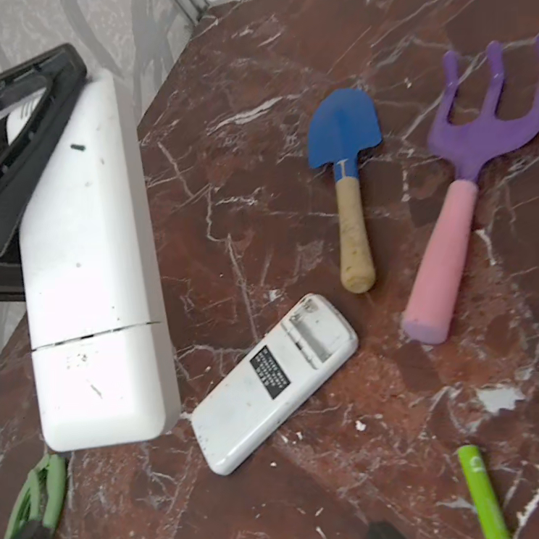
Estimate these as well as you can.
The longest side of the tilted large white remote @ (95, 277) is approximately 4 inches.
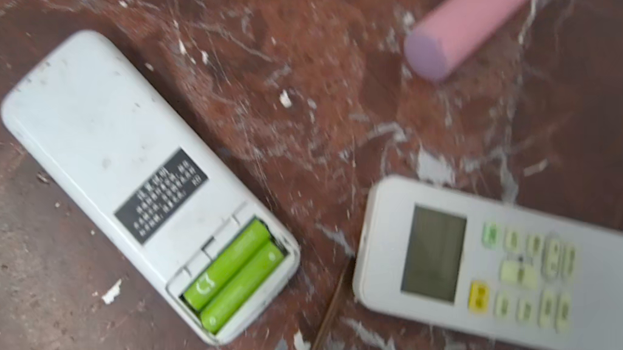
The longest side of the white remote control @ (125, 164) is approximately 5 inches.
